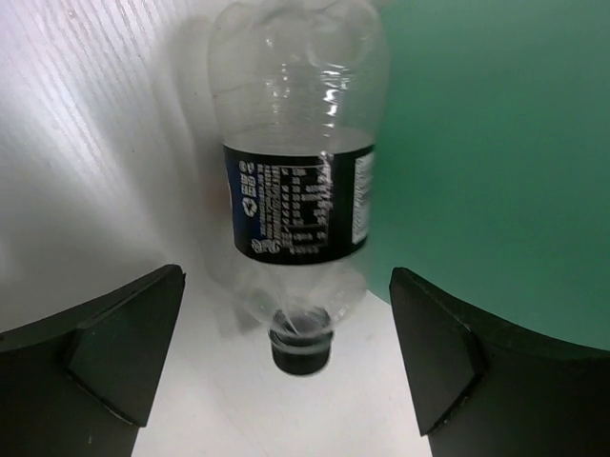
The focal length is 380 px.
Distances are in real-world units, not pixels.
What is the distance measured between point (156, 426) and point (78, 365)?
122 millimetres

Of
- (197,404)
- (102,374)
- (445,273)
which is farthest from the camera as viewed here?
(197,404)

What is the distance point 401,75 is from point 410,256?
71mm

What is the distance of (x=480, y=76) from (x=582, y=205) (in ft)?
0.16

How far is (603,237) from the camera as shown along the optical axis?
0.324ft

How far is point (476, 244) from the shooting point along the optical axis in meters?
0.13

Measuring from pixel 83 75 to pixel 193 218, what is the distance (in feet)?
0.21

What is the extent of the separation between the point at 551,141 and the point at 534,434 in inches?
3.06

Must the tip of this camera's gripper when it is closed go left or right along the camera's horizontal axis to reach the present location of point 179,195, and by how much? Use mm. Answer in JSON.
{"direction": "left", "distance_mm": 43}

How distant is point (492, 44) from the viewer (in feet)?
0.36

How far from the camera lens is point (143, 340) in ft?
0.38

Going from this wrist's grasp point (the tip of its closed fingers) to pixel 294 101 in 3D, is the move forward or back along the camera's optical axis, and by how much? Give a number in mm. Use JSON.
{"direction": "back", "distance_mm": 30}

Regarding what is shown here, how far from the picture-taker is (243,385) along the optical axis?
0.699ft

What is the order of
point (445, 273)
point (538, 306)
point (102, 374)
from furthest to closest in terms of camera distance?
point (445, 273) → point (538, 306) → point (102, 374)

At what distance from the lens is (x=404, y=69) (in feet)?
0.44

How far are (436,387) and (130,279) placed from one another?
118mm

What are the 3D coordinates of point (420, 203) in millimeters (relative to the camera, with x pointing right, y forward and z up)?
(47, 142, 11)

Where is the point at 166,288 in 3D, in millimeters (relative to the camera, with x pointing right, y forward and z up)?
(-47, 135, -20)

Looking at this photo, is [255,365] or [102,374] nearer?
[102,374]

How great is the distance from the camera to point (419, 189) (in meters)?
0.14

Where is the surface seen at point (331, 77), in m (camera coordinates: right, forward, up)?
(0.011, 0.119, 0.049)

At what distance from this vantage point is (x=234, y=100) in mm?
119

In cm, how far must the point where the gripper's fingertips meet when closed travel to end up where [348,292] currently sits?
2.8

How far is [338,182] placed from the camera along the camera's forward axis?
128mm

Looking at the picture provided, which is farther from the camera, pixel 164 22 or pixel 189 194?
pixel 189 194

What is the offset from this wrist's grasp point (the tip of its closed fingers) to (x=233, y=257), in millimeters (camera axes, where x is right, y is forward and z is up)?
(-25, 29, 5)

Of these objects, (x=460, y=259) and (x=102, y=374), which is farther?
(x=460, y=259)
